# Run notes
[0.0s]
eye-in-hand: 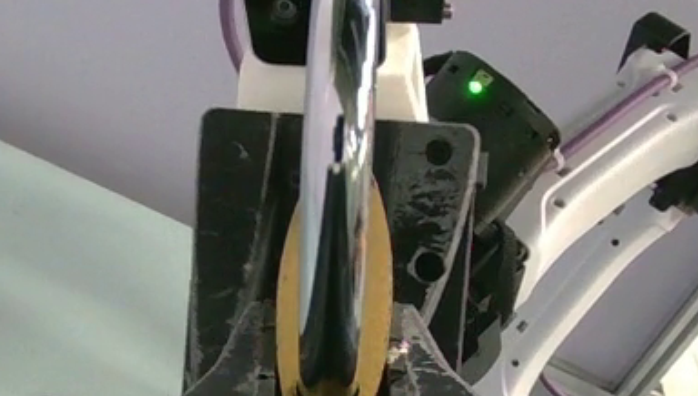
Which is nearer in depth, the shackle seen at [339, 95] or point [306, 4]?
The shackle seen at [339, 95].
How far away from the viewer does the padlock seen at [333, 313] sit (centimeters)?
8.7 cm.
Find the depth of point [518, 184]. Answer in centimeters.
30.6 cm.
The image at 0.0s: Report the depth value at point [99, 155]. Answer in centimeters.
90.9 cm.
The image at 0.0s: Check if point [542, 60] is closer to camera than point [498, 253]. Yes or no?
No.
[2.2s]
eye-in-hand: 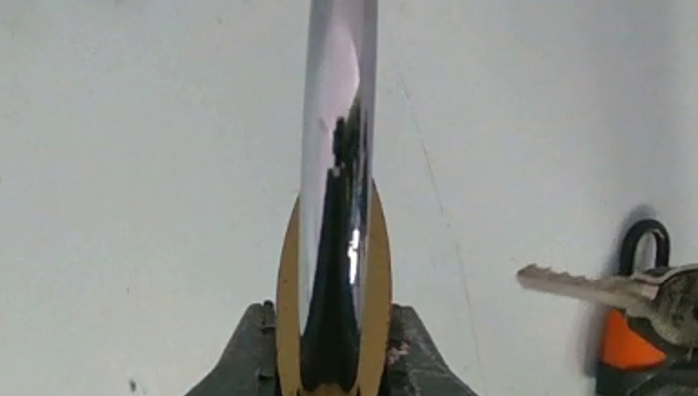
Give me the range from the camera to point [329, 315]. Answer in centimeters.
9.0 cm.
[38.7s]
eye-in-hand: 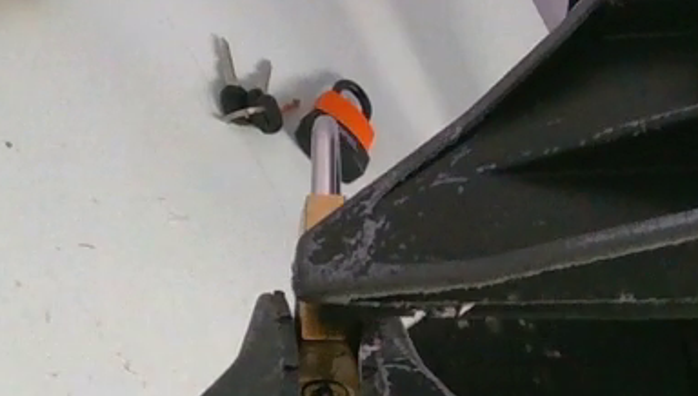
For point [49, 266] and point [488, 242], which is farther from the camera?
Point [49, 266].
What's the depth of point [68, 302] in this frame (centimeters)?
32.8 cm.
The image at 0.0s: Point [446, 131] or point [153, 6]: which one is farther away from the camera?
Point [153, 6].
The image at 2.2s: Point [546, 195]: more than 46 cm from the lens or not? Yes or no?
No.
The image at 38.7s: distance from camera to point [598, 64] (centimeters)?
14.2 cm.
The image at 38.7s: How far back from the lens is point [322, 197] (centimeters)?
14.2 cm.
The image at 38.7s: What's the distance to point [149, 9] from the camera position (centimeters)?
42.5 cm.
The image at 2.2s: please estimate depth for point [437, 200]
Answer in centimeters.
28.6 cm.
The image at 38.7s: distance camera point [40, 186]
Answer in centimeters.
34.1 cm.
